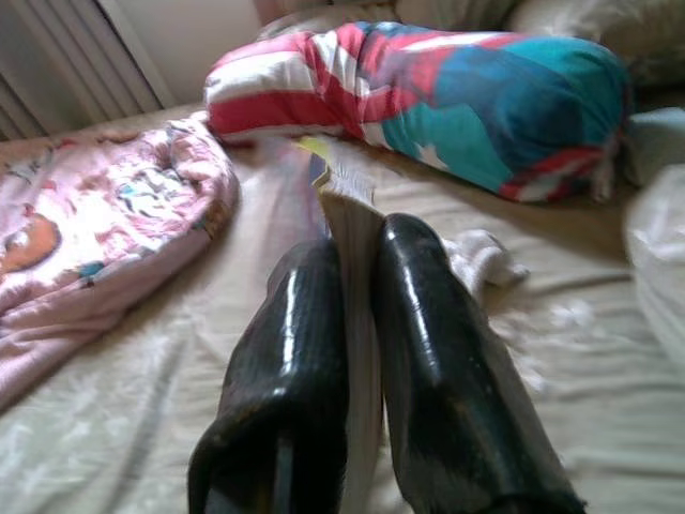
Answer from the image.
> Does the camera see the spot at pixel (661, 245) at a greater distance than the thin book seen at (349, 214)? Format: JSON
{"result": true}
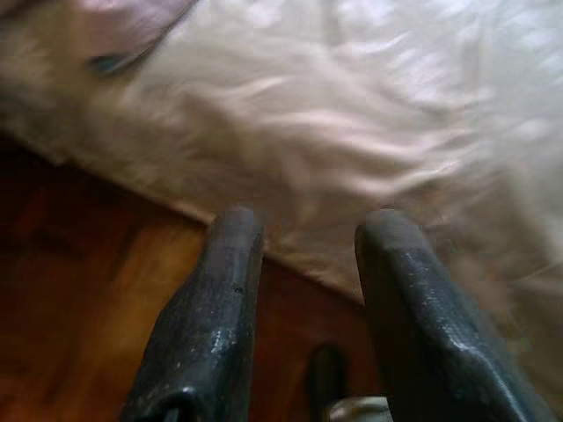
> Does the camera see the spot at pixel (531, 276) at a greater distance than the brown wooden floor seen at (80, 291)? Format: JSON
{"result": false}
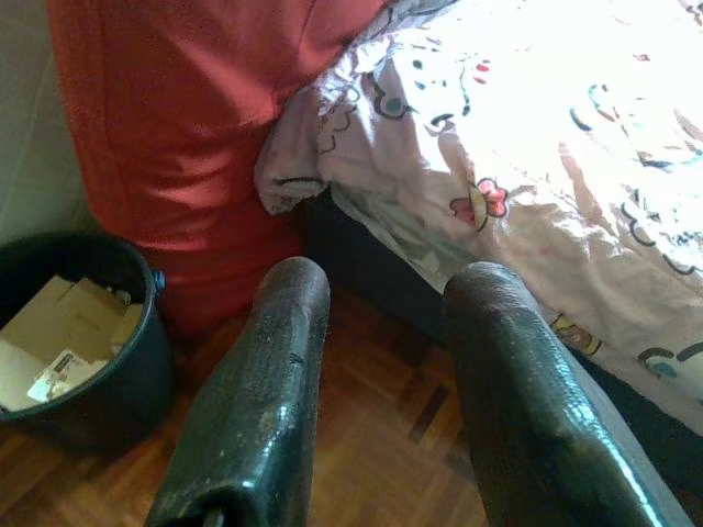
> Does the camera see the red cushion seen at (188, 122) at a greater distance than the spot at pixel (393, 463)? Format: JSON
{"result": false}
